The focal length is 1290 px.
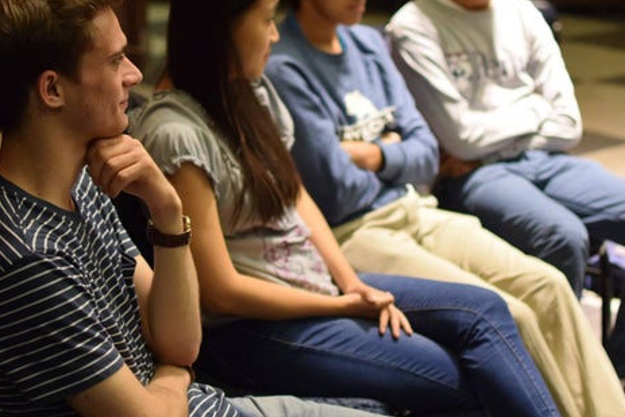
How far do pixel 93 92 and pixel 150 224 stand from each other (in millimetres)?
247

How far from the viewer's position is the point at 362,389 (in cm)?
228

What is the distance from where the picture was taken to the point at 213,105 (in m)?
2.31

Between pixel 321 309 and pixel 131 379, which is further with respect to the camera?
pixel 321 309

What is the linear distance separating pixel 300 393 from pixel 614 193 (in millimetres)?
1214

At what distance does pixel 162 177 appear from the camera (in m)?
1.81

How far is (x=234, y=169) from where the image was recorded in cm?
228

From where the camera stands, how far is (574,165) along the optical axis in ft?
10.8

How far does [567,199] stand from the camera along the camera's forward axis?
10.5 ft

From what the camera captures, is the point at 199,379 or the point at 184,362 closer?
the point at 184,362

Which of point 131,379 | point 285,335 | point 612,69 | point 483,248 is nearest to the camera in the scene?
point 131,379

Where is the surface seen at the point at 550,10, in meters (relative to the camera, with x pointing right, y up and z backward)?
(0.96, 0.80, -5.20)

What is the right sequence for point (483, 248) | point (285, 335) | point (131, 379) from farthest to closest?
point (483, 248) → point (285, 335) → point (131, 379)

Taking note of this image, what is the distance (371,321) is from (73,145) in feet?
2.84

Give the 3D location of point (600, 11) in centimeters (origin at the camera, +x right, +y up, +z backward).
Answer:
(222, 152, -993)

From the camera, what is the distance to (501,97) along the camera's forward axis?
10.8 ft

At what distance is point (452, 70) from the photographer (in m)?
3.26

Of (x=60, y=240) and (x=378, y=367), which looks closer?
(x=60, y=240)

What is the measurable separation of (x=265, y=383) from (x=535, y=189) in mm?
1152

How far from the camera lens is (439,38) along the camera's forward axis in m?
3.26

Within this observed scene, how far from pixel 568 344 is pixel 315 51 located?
86cm

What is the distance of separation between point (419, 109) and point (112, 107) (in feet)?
5.49

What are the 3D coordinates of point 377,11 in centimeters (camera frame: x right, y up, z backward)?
(49, 150, -979)
